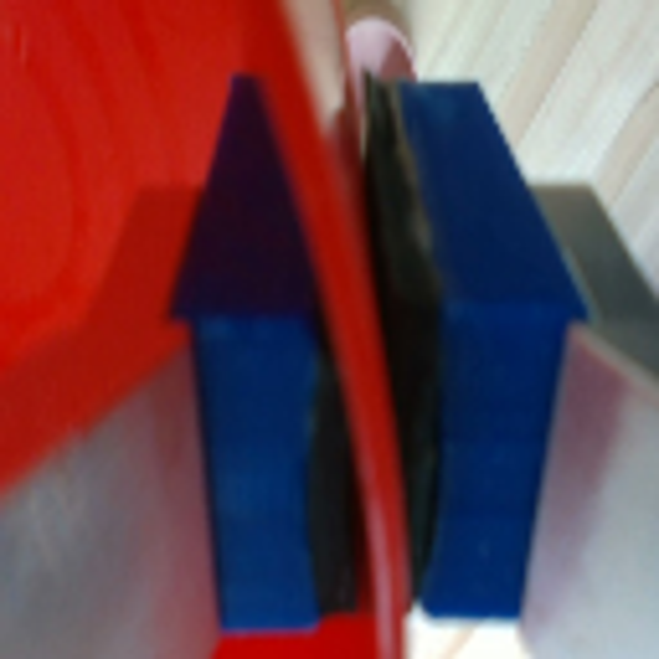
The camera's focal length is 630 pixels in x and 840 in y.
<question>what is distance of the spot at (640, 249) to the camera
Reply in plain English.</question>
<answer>The camera depth at the spot at (640, 249) is 61.6cm.</answer>
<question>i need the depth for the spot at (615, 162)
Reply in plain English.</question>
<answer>The camera sees the spot at (615, 162) at a depth of 59.1cm.</answer>
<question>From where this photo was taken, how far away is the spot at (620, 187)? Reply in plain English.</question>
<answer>The estimated depth of the spot at (620, 187) from the camera is 59.9cm.</answer>
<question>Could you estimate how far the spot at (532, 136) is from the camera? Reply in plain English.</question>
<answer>Measured from the camera, the spot at (532, 136) is 59.5cm away.</answer>
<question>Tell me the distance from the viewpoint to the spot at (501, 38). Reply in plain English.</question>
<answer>The camera sees the spot at (501, 38) at a depth of 57.3cm.</answer>
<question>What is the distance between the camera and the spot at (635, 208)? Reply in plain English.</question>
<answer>The range from the camera to the spot at (635, 208) is 60.4cm.</answer>
